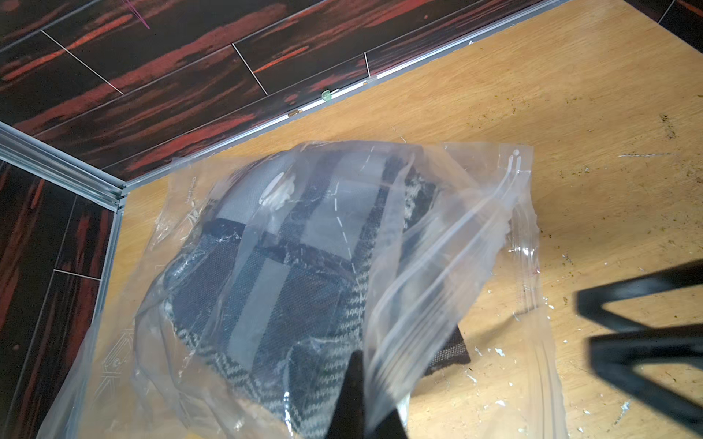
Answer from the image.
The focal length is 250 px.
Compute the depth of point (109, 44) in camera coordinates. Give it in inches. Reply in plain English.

The camera's distance to point (109, 44) comes out to 15.0 in.

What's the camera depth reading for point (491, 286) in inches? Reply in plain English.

The distance from the camera to point (491, 286) is 12.5 in.

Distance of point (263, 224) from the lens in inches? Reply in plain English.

Point (263, 224) lies at roughly 9.6 in from the camera.

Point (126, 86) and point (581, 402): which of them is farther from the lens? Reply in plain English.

Comparing how far point (126, 86) and point (581, 402) are from the camera, the farther is point (126, 86).

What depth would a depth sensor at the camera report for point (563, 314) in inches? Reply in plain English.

The z-distance from the camera to point (563, 314) is 11.4 in.

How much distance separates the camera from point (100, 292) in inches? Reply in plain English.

Measured from the camera, point (100, 292) is 18.4 in away.

